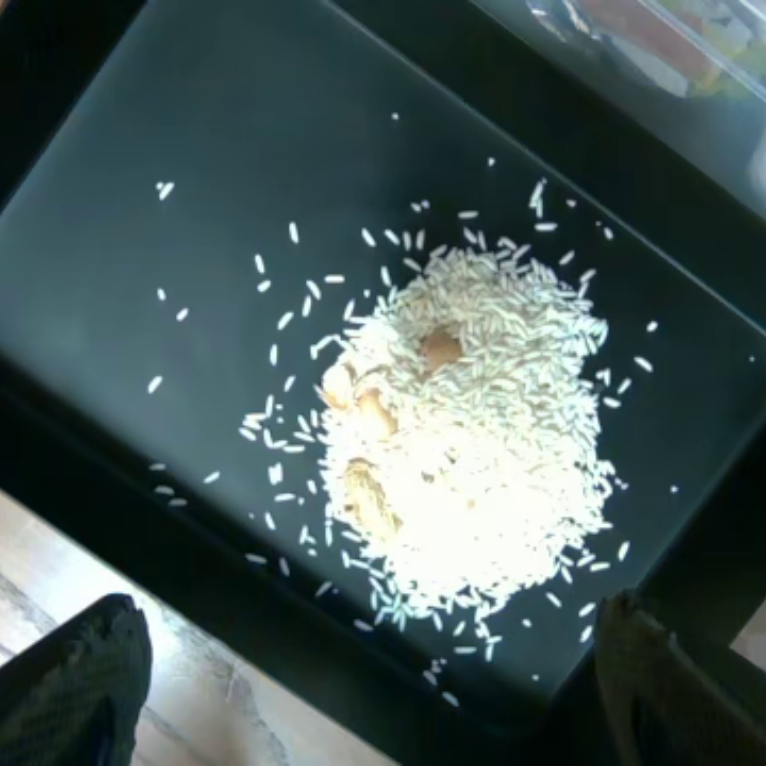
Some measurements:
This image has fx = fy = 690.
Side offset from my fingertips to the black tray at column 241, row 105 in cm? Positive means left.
4.0

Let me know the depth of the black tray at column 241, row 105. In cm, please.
22.3

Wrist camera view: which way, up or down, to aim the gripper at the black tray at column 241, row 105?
up

